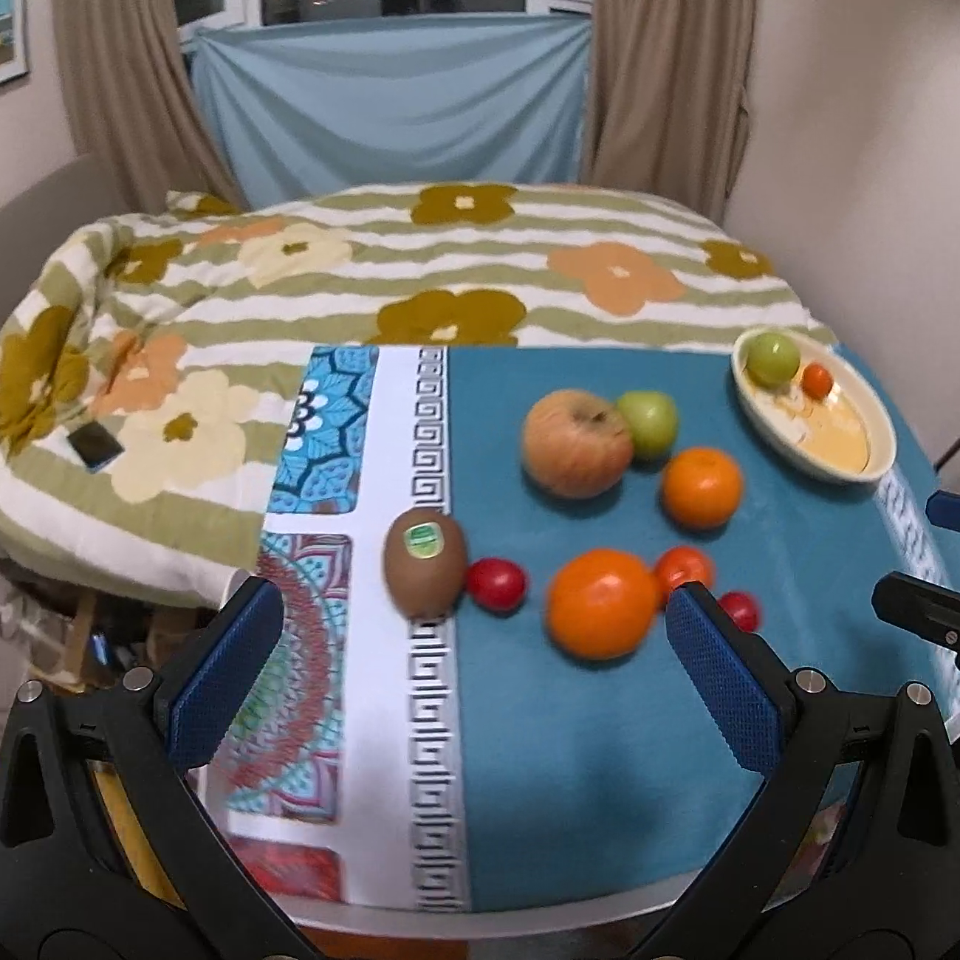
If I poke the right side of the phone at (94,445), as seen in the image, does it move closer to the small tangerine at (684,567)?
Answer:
No.
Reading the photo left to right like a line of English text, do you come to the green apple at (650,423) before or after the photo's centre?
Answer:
After.
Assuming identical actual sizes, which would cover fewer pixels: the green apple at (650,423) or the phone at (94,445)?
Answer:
The phone.
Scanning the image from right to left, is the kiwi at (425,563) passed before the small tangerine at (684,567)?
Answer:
No.
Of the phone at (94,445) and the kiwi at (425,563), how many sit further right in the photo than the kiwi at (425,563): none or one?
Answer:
None.
